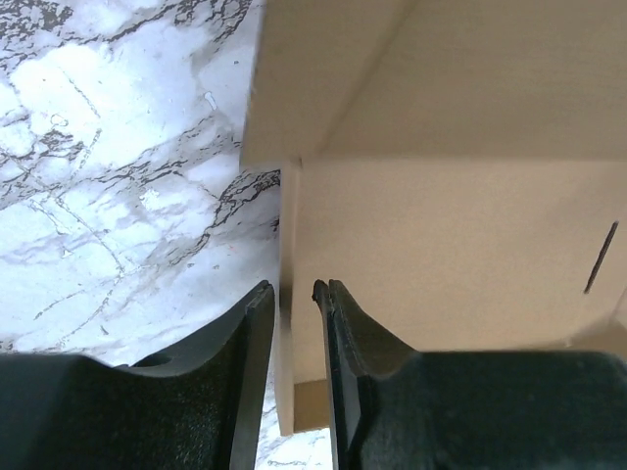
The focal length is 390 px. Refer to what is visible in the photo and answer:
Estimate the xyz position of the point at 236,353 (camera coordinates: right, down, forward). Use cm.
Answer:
(-1.8, 2.5, 8.3)

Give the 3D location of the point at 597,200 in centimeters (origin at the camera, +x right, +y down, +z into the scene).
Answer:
(15.5, -2.2, 21.0)

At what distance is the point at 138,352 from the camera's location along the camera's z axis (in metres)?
0.174

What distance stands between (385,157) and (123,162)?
0.346 feet

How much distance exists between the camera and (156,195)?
0.494ft

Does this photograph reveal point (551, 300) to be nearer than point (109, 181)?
No

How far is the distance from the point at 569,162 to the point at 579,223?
0.042 meters

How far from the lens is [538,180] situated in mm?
194

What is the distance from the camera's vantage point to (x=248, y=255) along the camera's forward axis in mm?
172

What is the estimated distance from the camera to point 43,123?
13.1 centimetres

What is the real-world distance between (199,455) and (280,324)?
0.326 ft

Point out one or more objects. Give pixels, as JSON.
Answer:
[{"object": "upright side wall", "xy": [287, 323]}]

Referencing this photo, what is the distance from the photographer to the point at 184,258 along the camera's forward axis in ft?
0.538

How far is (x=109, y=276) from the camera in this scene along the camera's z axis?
0.516 feet

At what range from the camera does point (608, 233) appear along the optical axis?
0.737 feet

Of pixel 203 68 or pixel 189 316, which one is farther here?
pixel 189 316

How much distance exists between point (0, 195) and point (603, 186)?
278mm

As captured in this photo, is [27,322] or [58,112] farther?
[27,322]
